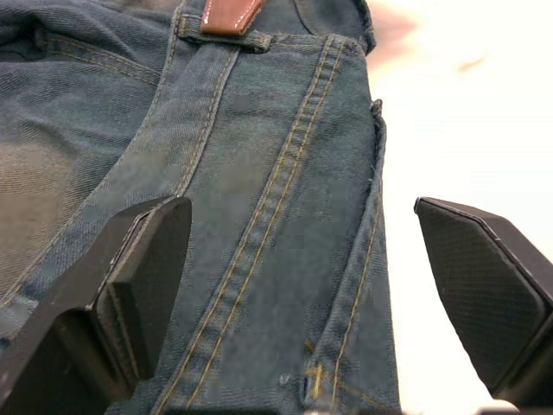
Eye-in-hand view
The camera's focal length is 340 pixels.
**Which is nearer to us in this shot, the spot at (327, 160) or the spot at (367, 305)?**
the spot at (367, 305)

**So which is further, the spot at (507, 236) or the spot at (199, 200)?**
the spot at (199, 200)

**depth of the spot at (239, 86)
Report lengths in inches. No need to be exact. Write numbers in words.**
seven inches

